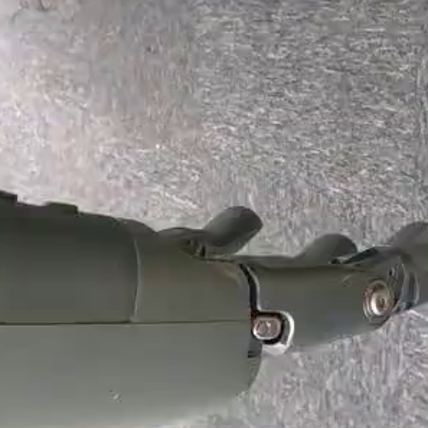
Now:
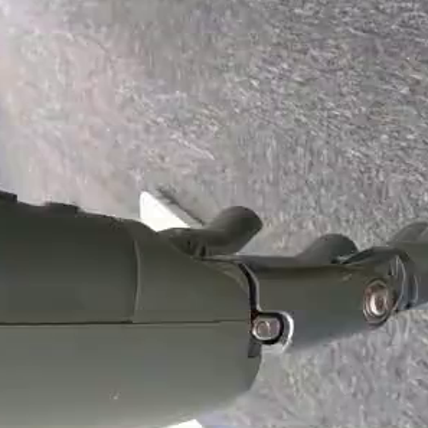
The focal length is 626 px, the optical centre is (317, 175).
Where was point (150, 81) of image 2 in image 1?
[129, 136]
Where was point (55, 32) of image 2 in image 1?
[32, 96]
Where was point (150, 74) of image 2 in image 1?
[129, 129]
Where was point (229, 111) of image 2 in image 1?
[209, 159]
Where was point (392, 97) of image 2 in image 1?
[369, 131]
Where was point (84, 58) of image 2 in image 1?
[62, 119]
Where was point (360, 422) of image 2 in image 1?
out of view
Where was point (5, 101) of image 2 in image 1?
out of view
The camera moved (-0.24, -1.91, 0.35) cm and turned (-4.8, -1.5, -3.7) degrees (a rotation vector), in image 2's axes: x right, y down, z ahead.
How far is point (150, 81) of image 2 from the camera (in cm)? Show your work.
Same point in image 1: (129, 136)
Lens distortion: small
Without the rotation = (129, 136) rotated by (4.8, 1.5, 3.7) degrees = (150, 72)
Parallax in y = 72 - 81 = -9 px, too small to triangulate
Depth ≈ 129.3 cm
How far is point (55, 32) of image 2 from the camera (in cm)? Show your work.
Same point in image 1: (32, 96)
Lens distortion: small
Without the rotation = (32, 96) rotated by (4.8, 1.5, 3.7) degrees = (55, 25)
Parallax in y = 25 - 32 = -7 px, too small to triangulate
Depth ≈ 171.0 cm
